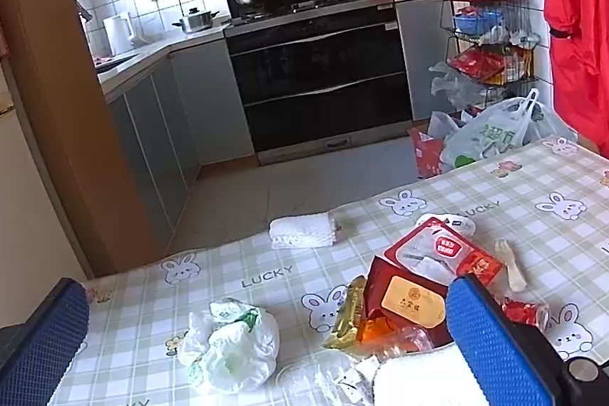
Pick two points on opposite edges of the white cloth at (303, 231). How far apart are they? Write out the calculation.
Real span ≈ 12.1 cm
Edges: (270, 235), (335, 228)
Apparent span = √((335 - 270)² + (235 - 228)²) = 65 px
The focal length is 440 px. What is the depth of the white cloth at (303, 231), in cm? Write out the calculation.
Depth = focal length × real span / apparent span = 440 × 12.1 / 65 = 81.9 cm
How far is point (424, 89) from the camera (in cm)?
228.1
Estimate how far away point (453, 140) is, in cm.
167.7
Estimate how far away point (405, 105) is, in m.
2.387
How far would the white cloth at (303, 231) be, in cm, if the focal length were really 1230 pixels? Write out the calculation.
Depth = focal length × real span / apparent span = 1230 × 12.1 / 65 = 229.0 cm
